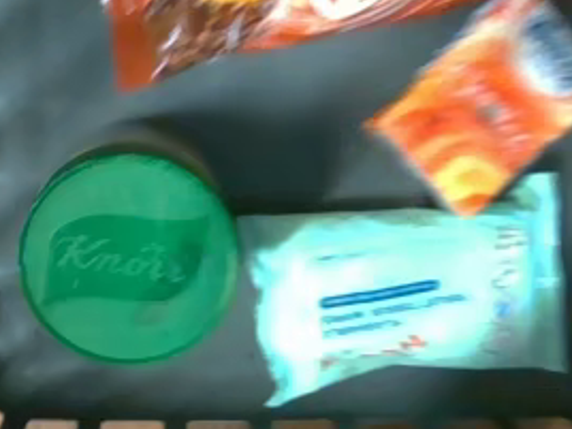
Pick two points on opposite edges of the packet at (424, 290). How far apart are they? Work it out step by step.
Actual span ≈ 12.9 cm
Edges: (256, 315), (562, 270)
Apparent span = sqrt((562 - 256)^2 + (315 - 270)^2) = 309 px
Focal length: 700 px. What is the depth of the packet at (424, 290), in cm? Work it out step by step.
Distance = focal length * actual span / apparent span = 700 * 12.9 / 309 = 29.2 cm
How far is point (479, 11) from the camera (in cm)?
25.7
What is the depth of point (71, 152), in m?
0.278
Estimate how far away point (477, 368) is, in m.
0.294
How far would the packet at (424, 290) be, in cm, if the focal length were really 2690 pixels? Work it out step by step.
Distance = focal length * actual span / apparent span = 2690 * 12.9 / 309 = 112.3 cm
